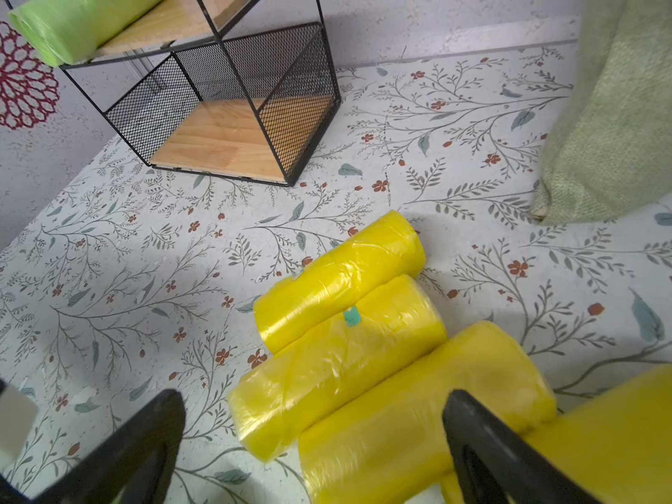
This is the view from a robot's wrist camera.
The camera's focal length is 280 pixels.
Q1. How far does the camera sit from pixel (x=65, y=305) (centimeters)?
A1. It's about 33 centimeters away.

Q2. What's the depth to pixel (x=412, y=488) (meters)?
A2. 0.15 meters or so.

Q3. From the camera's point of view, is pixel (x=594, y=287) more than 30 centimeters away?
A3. no

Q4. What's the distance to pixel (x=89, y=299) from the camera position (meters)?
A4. About 0.33 meters.

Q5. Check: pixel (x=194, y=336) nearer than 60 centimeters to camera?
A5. yes

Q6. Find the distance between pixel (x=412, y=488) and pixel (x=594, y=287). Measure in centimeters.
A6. About 18 centimeters.

